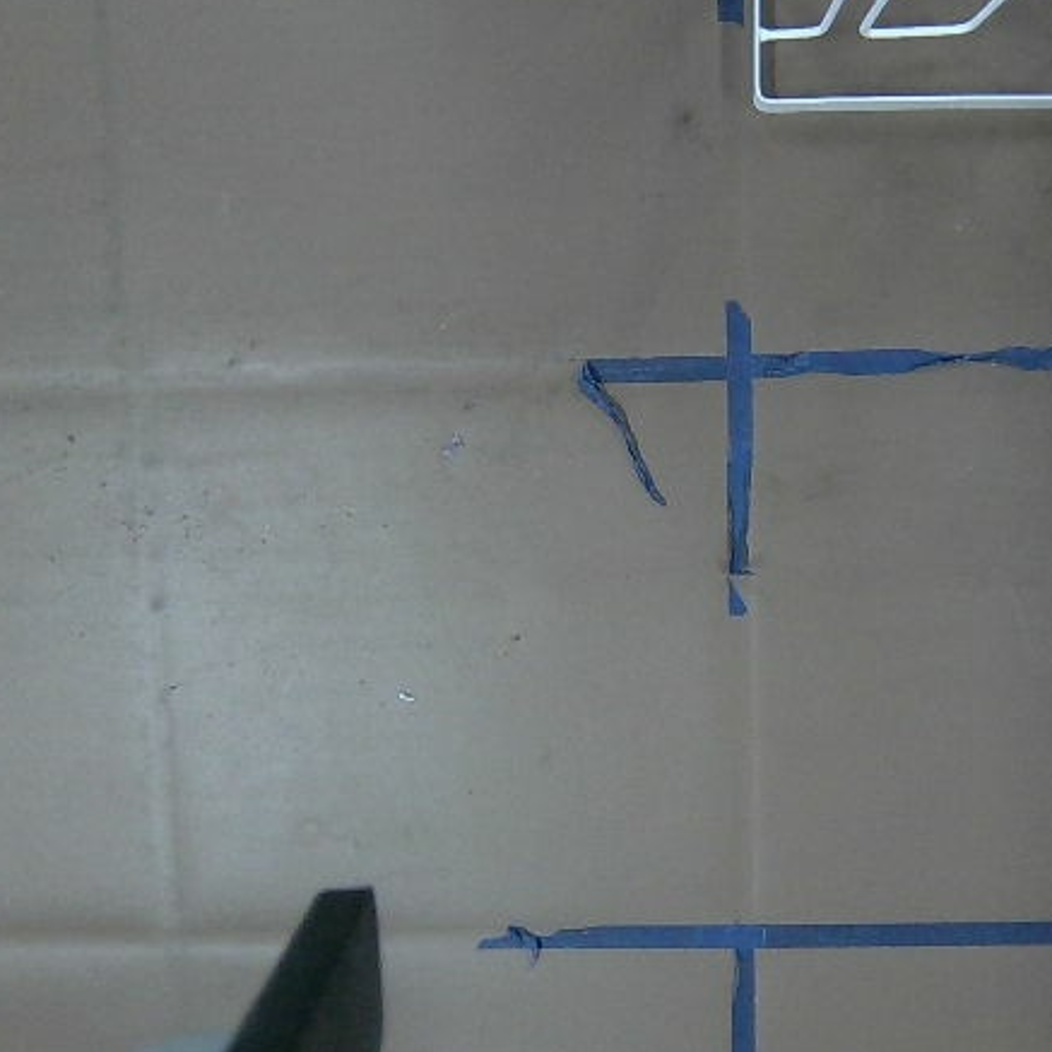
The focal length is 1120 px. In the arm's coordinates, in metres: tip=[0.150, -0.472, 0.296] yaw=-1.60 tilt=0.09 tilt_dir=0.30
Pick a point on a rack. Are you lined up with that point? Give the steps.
Rack: pixel (1033, 99)
Spot straight below the gripper: (686, 626)
Error right in the image ~ 0.142 m
Error up in the image ~ 0.207 m
Image right, in the arm's axes = (cos(yaw), sin(yaw)) = (cos(-1.60), sin(-1.60)) = (-0.029, -1.000)
Image up, in the arm's axes = (-sin(yaw), cos(yaw)) = (1.000, -0.029)
Move = error right * image right + error up * image up = 0.142 * (-0.029, -1.000) + 0.207 * (1.000, -0.029) = (0.203, -0.148) m
New position = tip + move = (0.150, -0.472) + (0.203, -0.148) = (0.353, -0.620) m
Length of the move = sqrt(0.203**2 + (-0.148)**2) = 0.251 m
Lined up (within 0.02 m)? 0.251 >= 0.02, so no
